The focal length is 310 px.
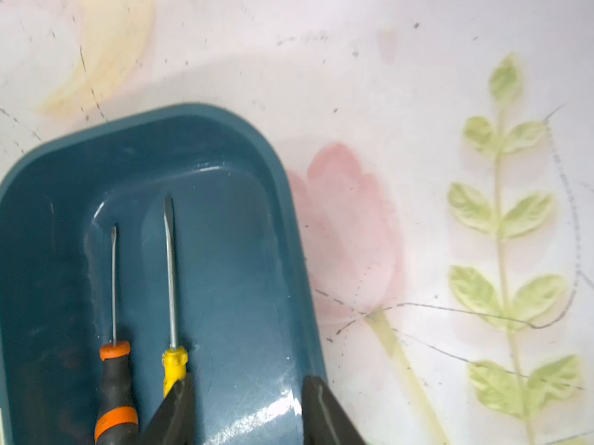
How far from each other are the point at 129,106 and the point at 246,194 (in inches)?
4.27

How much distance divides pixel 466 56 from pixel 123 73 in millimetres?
225

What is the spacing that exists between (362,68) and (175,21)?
0.439ft

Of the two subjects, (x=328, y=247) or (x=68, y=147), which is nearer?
(x=68, y=147)

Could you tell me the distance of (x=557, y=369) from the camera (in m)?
0.195

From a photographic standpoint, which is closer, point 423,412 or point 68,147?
point 68,147

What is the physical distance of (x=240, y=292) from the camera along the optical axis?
20.0 centimetres

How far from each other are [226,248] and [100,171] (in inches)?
3.57

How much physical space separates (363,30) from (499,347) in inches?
7.53

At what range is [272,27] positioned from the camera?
20.6 cm

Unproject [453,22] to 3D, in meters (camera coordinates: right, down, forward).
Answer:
(0.090, -0.111, 0.201)

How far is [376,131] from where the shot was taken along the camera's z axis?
201 mm

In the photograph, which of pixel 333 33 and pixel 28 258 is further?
pixel 333 33

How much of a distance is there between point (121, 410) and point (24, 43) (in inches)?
10.66

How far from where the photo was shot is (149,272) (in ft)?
0.662

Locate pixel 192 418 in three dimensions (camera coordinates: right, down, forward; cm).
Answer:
(-3.2, 5.5, 8.9)

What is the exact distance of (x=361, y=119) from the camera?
20.2cm

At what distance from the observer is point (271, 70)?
0.205m

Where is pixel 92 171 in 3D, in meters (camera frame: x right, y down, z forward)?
(-0.125, -0.029, 0.170)

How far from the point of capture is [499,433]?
195mm

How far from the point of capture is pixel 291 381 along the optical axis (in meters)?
0.197
